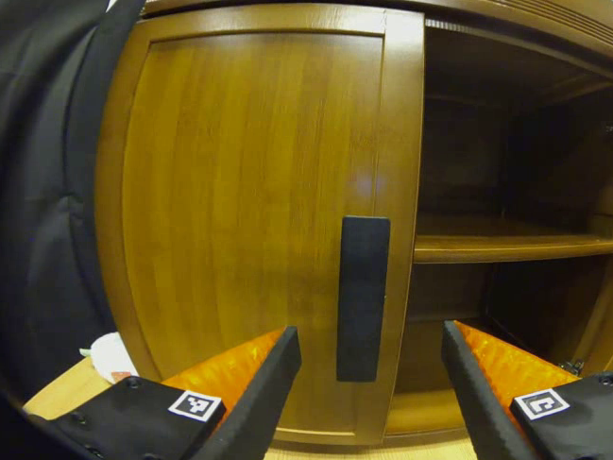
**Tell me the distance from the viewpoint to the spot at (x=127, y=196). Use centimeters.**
23.3 cm.

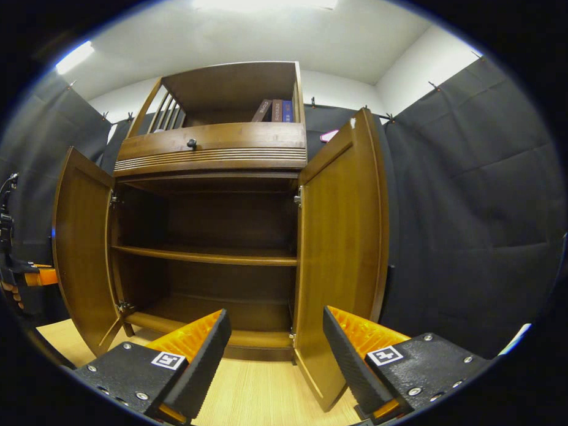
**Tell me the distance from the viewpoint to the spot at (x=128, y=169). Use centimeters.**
43.1 cm.

